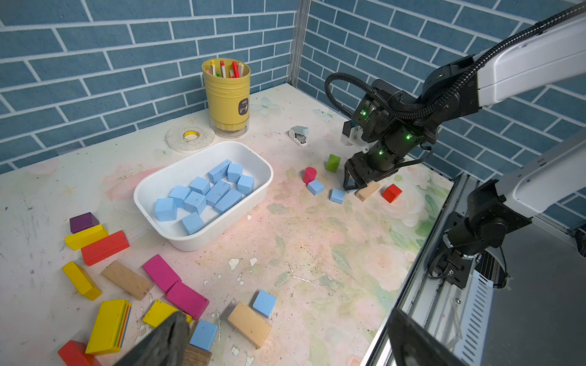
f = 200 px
**How far should the end effector advance along its axis to be level with the magenta block @ 155,267?**
Approximately 0.187 meters

**Determine the left-right offset of the yellow block @ 84,284 from the fingertips.**
0.292 meters to the left

**If I'm the end effector, what's the offset to the tan block @ 245,319 from my fingertips?**
0.059 meters to the left, 0.194 meters down, 0.127 meters forward

**what's the forward distance to the yellow block @ 84,284 from the fingertips along the tool axis**
Approximately 0.148 meters

**Relative to my gripper, is the magenta block @ 155,267 on the left or the right?**
Left

